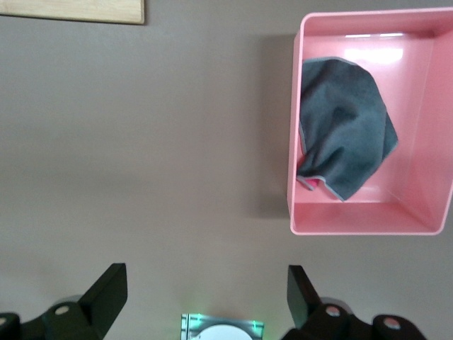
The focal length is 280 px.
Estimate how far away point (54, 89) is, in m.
0.490
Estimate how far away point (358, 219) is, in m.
0.474
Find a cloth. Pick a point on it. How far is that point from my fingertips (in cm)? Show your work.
Where the fingertips would meet: pixel (210, 271), depth ≈ 16.4 cm
Cloth: pixel (348, 134), depth ≈ 46.7 cm
Forward = object depth - fingertip depth = 46.7 - 16.4 = 30.3 cm
Right of the fingertips ≈ 21.7 cm
Down from the fingertips ≈ -12.2 cm
Distance = √(forward² + right² + down²) = √(30.3² + 21.7² + (-12.2)²) = 39.2 cm
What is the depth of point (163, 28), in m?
0.449
